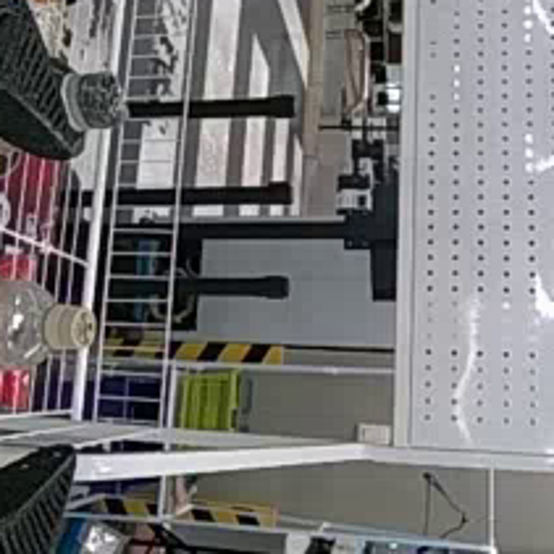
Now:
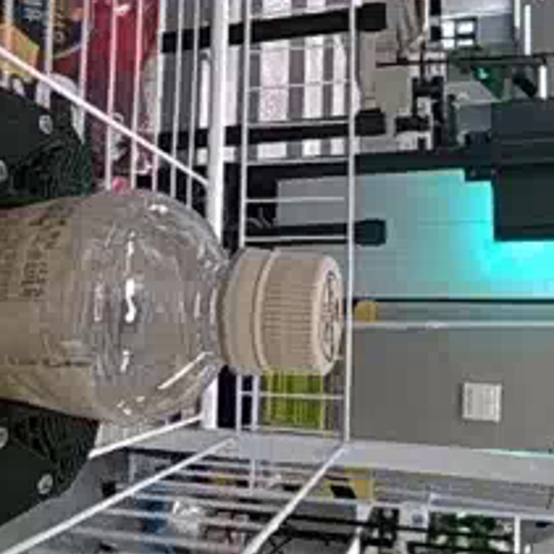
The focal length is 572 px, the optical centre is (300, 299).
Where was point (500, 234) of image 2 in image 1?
[377, 295]
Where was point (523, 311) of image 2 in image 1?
hidden
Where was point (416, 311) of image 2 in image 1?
[321, 357]
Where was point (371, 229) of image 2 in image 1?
[276, 284]
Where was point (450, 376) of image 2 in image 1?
[348, 417]
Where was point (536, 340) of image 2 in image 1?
hidden
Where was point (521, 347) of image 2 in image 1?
hidden
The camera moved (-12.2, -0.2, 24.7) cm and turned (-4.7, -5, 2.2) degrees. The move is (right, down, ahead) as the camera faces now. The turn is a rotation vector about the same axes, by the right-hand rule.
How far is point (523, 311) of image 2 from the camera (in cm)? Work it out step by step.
Match in image 1: hidden, so can't triangulate
Depth by eye ~ 193.0 cm
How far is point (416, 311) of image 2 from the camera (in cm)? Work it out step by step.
Match in image 1: (321, 357)
Lens distortion: small
Corrected for the turn = (321, 357) rotated by (4.7, 5, -2.2) degrees = (372, 308)
Disparity in x = 372 - 416 = -44 px
Pixels from centre = 372 - 300 = 72 px
Depth = (focal length * move right - pixels from centre * move ahead) / disparity = (572 * (-12.2) - 72 * 24.7) / (-44) = (-6978.4 - 1778.4) / (-44) = -8756.8 / (-44) = 199.0 cm
